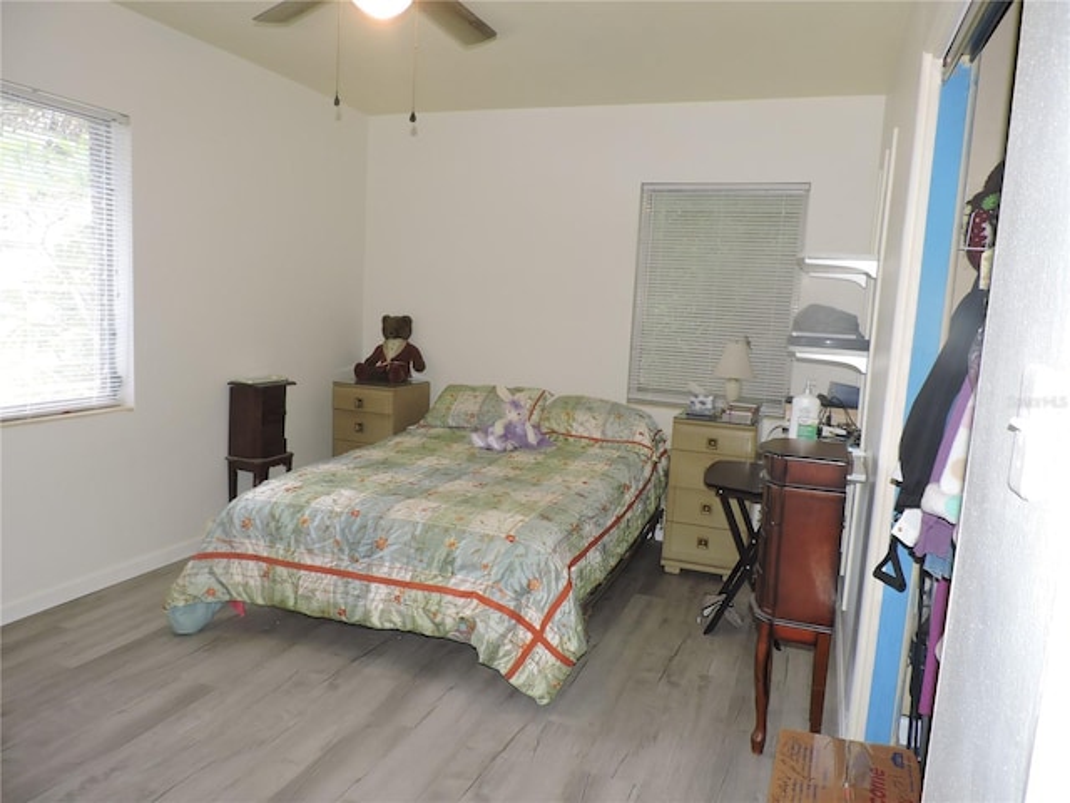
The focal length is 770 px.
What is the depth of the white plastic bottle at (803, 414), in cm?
311.1
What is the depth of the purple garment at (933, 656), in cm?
173.0
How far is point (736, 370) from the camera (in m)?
4.166
